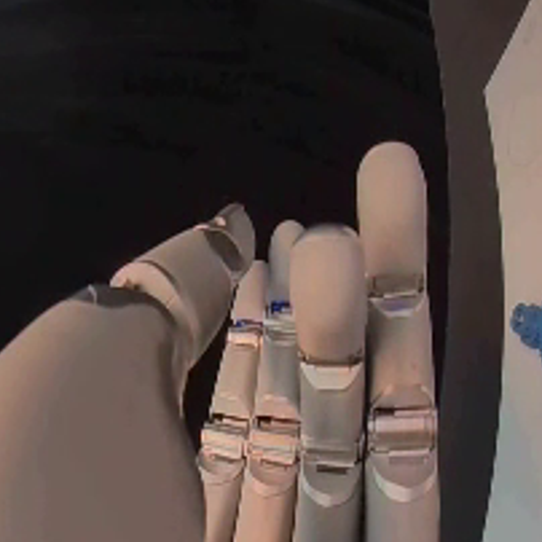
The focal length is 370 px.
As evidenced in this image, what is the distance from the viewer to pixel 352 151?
0.770 meters

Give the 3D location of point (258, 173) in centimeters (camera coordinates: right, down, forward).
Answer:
(-2.0, -15.7, 73.4)

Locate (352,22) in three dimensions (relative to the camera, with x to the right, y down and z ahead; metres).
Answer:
(0.250, -0.546, 0.957)

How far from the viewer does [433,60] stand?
3.068 ft

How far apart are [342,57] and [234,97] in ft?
0.973

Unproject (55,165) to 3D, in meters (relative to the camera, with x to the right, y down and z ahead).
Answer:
(-0.478, -0.217, 0.731)

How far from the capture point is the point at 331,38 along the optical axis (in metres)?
0.918

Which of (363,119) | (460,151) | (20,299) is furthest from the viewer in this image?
(363,119)

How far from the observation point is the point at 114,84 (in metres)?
0.829

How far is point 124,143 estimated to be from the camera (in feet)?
2.473

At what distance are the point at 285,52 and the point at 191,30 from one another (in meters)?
0.253

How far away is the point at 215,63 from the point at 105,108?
0.921 ft

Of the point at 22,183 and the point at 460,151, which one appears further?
the point at 22,183

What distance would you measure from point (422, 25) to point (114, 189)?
0.945 metres

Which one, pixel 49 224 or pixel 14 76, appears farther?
pixel 14 76

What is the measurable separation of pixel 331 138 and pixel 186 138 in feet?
1.001

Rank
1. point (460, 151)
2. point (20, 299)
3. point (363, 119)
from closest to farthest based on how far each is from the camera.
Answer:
point (460, 151), point (20, 299), point (363, 119)

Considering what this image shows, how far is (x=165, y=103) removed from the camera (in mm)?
802

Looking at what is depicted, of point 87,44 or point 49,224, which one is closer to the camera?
point 49,224

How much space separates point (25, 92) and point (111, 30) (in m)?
0.284

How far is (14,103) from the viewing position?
2.687 ft

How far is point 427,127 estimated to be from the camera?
2.697ft

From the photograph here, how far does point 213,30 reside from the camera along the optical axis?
0.911 m
